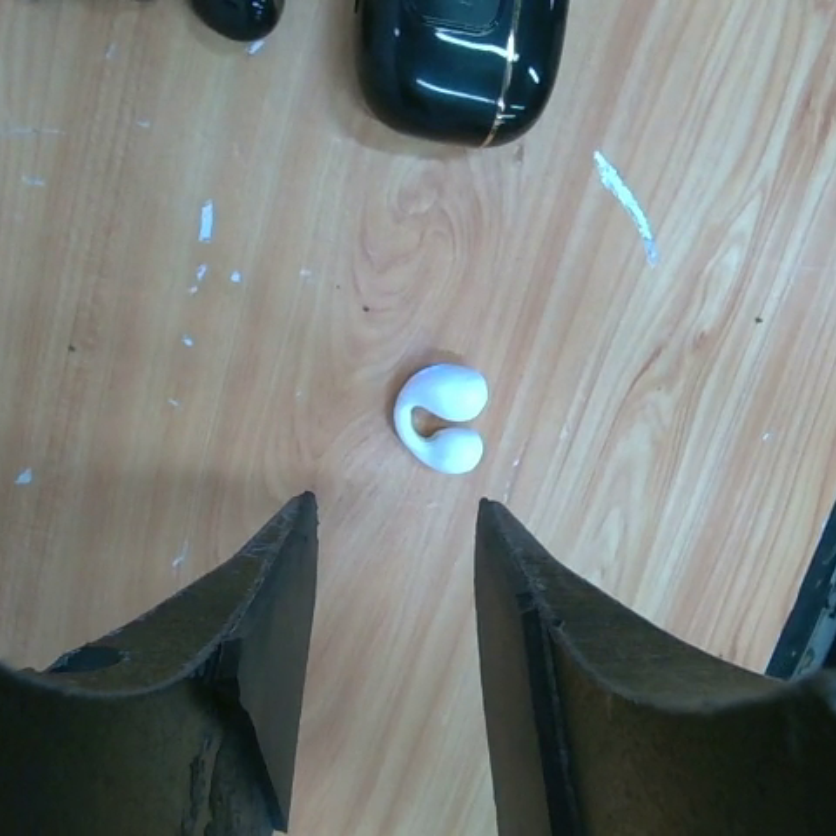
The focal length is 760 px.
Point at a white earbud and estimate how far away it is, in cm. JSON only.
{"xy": [443, 391], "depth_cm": 18.4}
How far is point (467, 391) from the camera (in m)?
0.185
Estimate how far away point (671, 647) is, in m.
0.080
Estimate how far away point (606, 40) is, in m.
0.183
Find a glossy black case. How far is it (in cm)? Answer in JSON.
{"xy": [458, 56], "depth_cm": 15.2}
